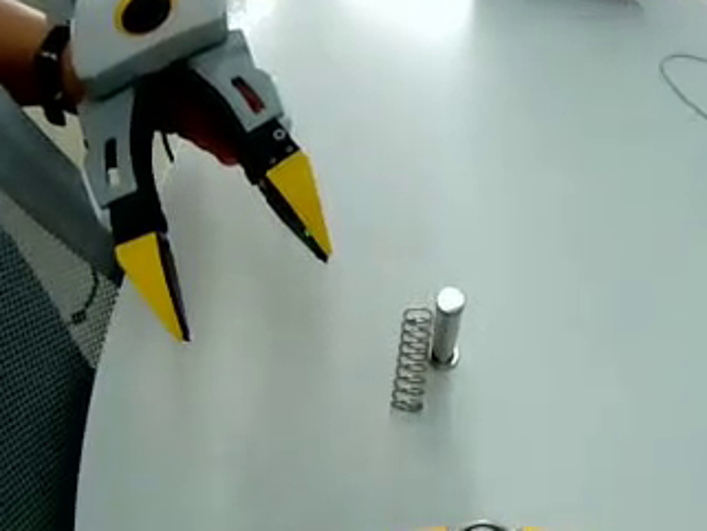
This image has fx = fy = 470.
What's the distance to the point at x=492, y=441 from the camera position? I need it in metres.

0.204

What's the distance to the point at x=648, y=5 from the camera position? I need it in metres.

0.480

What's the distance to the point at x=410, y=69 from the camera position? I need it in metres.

0.381

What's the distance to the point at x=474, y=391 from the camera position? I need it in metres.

0.219

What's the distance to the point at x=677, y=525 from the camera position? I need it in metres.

0.161

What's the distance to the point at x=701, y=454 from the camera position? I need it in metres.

0.178

